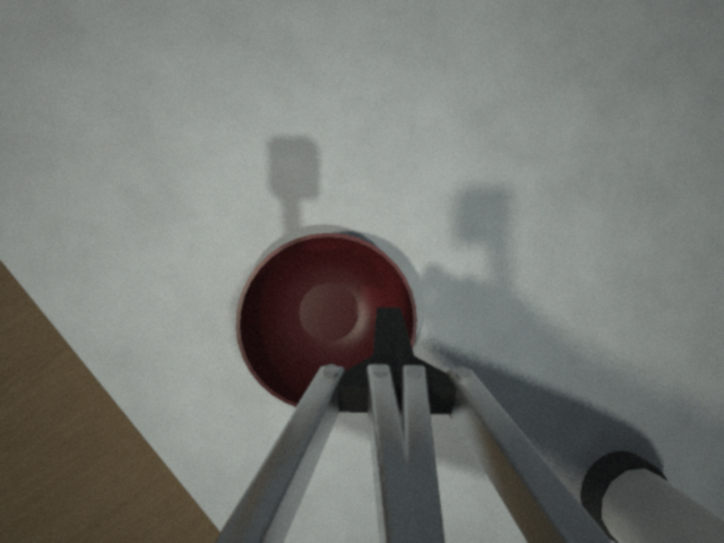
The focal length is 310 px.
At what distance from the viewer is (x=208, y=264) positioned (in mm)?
280

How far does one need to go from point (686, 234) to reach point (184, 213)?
516 millimetres

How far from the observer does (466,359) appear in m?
0.31

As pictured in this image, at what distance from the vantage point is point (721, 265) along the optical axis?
1.111ft

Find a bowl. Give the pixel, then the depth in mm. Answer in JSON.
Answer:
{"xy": [316, 310], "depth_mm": 288}

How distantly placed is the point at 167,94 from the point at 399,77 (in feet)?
0.69

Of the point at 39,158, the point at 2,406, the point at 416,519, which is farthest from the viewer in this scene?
the point at 2,406

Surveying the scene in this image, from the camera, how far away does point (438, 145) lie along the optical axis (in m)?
0.30

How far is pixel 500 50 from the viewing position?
0.30 m

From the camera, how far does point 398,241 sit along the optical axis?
0.30 m

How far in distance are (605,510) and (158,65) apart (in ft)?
1.97

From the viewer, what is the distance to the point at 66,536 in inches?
43.42

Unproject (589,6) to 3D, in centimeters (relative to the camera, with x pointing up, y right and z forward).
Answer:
(27.0, 23.2, 31.0)

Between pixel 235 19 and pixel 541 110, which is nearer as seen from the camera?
pixel 235 19

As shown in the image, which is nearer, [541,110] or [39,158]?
[39,158]

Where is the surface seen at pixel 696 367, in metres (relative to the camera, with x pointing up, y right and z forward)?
(-0.107, 0.373, 0.340)

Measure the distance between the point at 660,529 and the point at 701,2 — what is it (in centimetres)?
52.1

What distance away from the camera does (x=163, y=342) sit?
0.28 m
